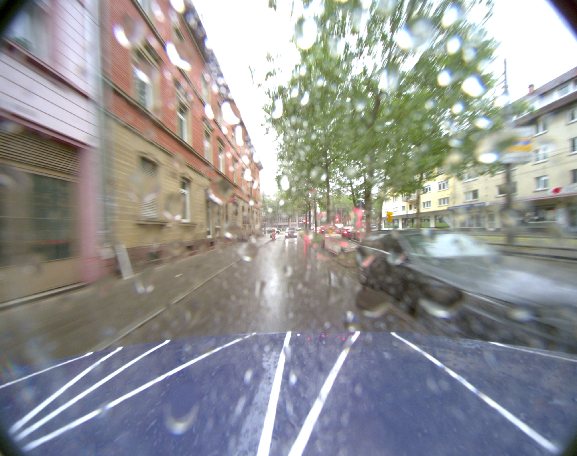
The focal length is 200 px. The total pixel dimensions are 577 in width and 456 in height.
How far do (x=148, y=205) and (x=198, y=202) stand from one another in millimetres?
3668

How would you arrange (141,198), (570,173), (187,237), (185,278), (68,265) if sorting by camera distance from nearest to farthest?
(68,265), (185,278), (141,198), (187,237), (570,173)

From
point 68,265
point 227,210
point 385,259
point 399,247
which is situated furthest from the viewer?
point 227,210

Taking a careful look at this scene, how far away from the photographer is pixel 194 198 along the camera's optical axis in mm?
10612

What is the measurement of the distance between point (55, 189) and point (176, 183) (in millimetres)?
4234

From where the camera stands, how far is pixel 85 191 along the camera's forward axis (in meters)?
4.93

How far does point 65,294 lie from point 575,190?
104ft

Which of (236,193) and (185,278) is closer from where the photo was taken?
(185,278)

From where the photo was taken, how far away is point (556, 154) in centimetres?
1888

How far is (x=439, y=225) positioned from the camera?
34.2 meters

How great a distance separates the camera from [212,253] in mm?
11959

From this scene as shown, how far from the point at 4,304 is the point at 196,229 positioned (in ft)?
23.8

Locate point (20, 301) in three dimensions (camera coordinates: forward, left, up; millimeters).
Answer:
(3810, 5068, -1332)

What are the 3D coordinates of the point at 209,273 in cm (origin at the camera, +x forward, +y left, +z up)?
(735, 292, -156)

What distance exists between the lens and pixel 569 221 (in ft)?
61.7

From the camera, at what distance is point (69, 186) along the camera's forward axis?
187 inches

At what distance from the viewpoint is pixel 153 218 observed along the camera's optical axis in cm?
764

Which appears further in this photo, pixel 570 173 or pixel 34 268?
pixel 570 173

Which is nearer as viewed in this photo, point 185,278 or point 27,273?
point 27,273

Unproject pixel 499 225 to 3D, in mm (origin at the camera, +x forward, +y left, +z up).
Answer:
(24200, -25099, 530)

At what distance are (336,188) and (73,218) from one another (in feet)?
103

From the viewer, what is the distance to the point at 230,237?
55.2 feet

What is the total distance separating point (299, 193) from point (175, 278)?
28.7 metres
